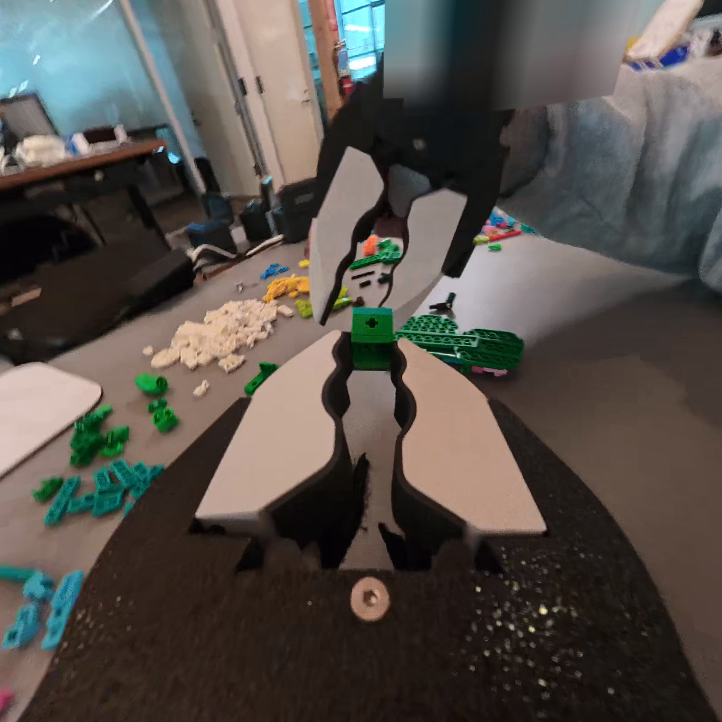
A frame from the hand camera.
What's the depth of the point at (657, 308) in this frame? Round it. Answer in a sentence.
Answer:
It's roughly 0.28 m from the lens.
What's the depth of the point at (496, 652) in this frame? Round it. Answer in a sentence.
Answer:
It's roughly 0.04 m from the lens.
What's the depth of the point at (509, 420) in this frame? Round it. Answer in a sentence.
Answer:
It's roughly 0.09 m from the lens.
What's the depth of the point at (266, 157) in this frame? Round it. Answer in a sentence.
Answer:
It's roughly 4.27 m from the lens.
What's the depth of the point at (152, 219) in this frame? Round it. Answer in a sentence.
Answer:
It's roughly 1.85 m from the lens.
What's the depth of the point at (350, 544) in this frame? Round it. Answer in a sentence.
Answer:
It's roughly 0.17 m from the lens.
How far is the point at (707, 152) from where the picture was taken? Round it. Answer in a sentence.
Answer:
It's about 0.22 m away.
